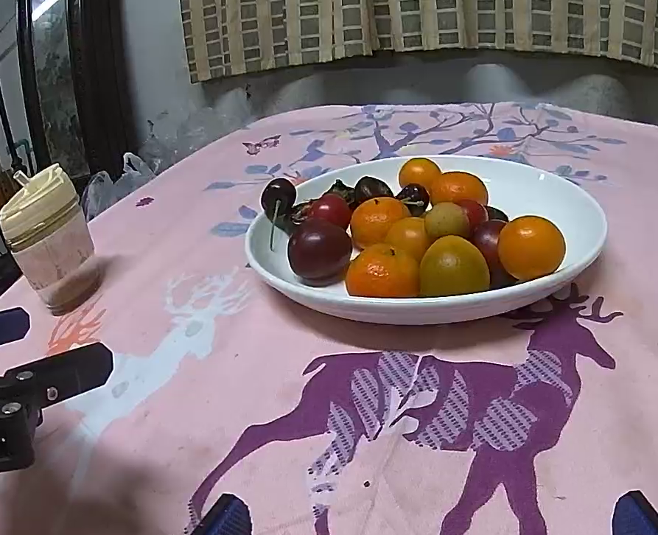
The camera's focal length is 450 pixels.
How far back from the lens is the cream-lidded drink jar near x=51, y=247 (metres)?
0.353

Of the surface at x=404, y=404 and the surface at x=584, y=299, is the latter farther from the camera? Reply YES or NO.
YES.

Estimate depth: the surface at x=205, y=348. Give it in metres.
0.279

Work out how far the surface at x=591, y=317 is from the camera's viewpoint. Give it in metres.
0.229

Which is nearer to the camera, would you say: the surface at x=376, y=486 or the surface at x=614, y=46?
surface at x=376, y=486

